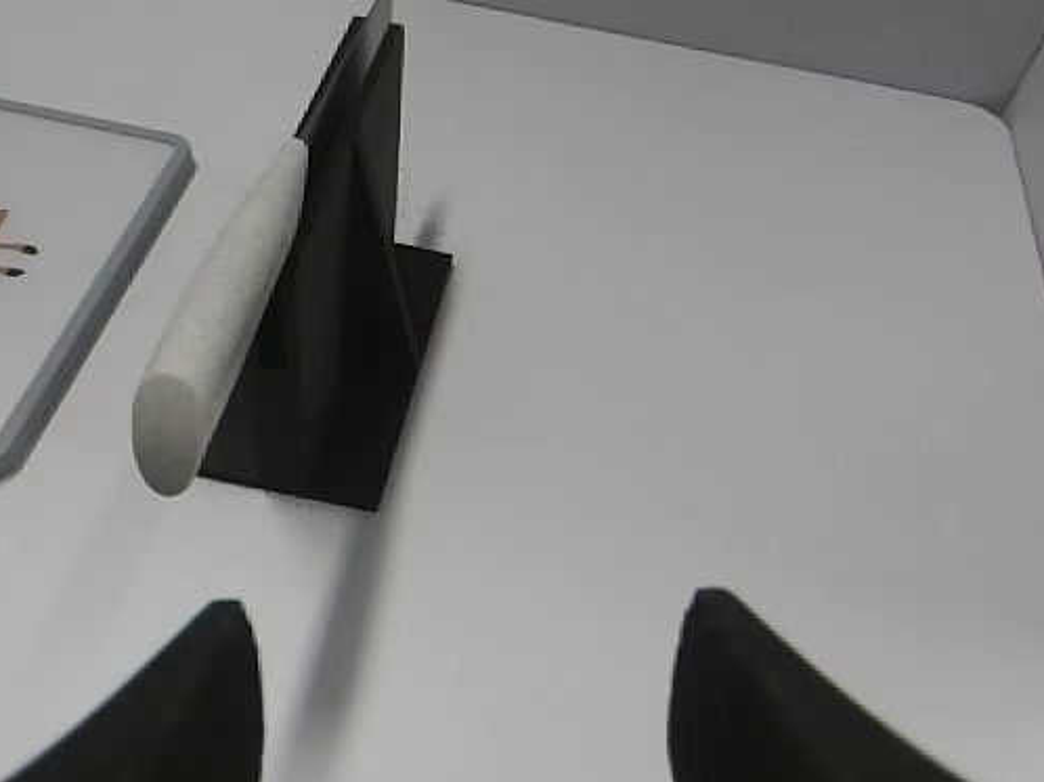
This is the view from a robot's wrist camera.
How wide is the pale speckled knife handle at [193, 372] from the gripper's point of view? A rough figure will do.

Approximately 2cm

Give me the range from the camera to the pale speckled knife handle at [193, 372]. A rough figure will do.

Approximately 26cm

